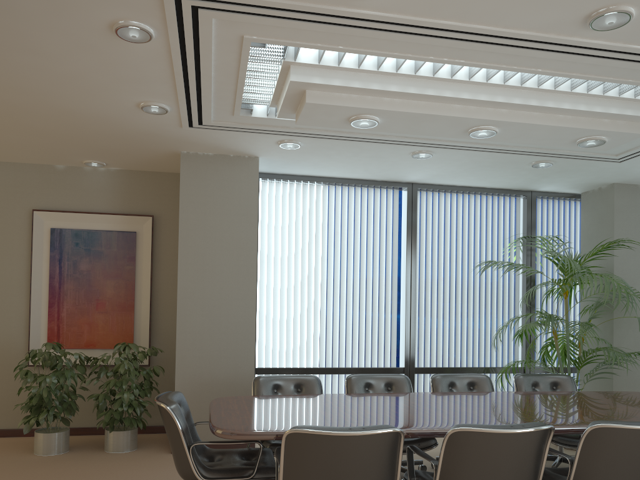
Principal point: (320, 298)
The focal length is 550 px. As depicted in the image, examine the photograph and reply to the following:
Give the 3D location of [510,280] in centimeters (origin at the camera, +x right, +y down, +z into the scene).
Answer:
(246, -23, 711)

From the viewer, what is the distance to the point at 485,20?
9.78 feet

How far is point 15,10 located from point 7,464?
387 cm

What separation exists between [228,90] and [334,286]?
10.1ft

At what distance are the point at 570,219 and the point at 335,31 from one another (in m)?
5.30

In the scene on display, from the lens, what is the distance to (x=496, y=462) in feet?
9.69

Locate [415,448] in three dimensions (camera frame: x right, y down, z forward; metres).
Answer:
(0.59, 0.92, 3.39)

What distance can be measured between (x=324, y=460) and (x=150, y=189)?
4614 mm

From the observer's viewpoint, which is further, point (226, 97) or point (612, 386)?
point (612, 386)

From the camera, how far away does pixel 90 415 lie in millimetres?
6241

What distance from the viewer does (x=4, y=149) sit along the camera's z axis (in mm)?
5639

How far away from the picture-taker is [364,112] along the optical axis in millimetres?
3881

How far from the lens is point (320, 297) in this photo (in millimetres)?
6602

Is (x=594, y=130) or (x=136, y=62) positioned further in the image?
(x=594, y=130)

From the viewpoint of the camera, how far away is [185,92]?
404 centimetres

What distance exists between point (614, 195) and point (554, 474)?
4325 millimetres

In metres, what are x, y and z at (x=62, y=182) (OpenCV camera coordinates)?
(-2.91, -1.32, 6.23)

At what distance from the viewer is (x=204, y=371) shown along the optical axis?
5588mm

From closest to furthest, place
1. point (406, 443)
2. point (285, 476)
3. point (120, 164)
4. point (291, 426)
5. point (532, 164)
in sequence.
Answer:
point (285, 476) → point (291, 426) → point (406, 443) → point (532, 164) → point (120, 164)

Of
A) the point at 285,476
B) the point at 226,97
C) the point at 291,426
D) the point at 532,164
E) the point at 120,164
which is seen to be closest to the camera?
the point at 285,476

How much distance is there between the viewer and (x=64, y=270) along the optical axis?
6.17 meters

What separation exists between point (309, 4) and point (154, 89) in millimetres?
1641

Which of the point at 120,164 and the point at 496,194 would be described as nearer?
the point at 120,164
